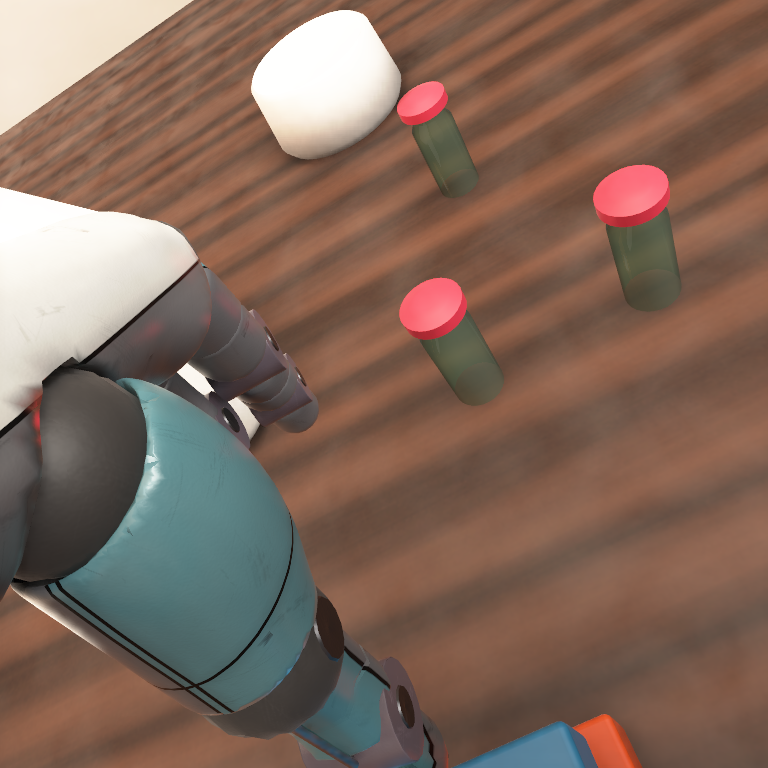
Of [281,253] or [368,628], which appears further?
[281,253]

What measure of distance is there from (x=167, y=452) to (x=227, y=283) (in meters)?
0.335

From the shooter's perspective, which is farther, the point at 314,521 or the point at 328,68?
the point at 328,68

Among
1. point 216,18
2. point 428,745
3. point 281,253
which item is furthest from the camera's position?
point 216,18

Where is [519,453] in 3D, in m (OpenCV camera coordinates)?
(0.053, 0.027, 0.262)

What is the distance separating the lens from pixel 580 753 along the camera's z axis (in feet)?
0.486

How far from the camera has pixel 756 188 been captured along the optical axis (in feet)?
0.921

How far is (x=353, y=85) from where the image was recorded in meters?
0.415

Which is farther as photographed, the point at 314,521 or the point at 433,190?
the point at 433,190

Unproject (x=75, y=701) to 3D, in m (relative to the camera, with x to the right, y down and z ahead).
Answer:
(-0.134, 0.137, 0.292)

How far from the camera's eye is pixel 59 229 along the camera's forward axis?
12.1 cm

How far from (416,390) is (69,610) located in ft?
0.715

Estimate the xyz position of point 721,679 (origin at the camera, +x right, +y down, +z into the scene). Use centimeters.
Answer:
(9.7, 8.5, 19.3)

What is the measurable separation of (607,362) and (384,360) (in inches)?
4.08

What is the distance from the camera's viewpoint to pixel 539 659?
218 millimetres

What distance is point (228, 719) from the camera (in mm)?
119

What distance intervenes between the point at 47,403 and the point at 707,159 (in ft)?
0.990

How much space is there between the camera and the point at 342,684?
137 mm

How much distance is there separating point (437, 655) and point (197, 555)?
159 millimetres

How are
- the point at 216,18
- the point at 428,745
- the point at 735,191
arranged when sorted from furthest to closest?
the point at 216,18 > the point at 735,191 > the point at 428,745

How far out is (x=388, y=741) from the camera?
0.481 ft

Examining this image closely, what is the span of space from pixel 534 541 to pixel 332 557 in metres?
0.083

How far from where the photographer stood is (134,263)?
0.400ft
